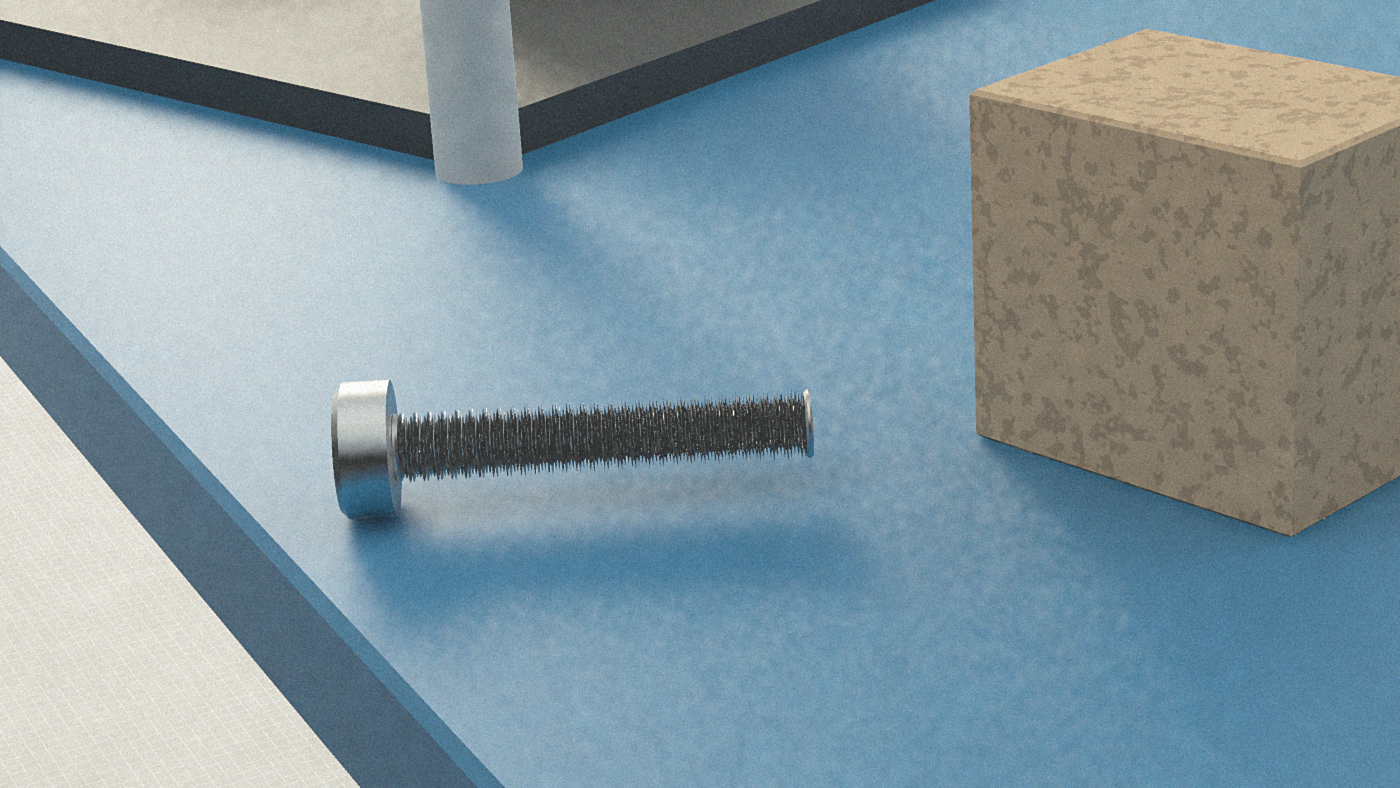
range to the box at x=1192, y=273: 18.0 in
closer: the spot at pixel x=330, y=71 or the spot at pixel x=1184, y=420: the spot at pixel x=1184, y=420
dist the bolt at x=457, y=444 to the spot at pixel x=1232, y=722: 5.5 in
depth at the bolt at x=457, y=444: 18.9 in
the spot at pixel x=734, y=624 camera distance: 17.4 in
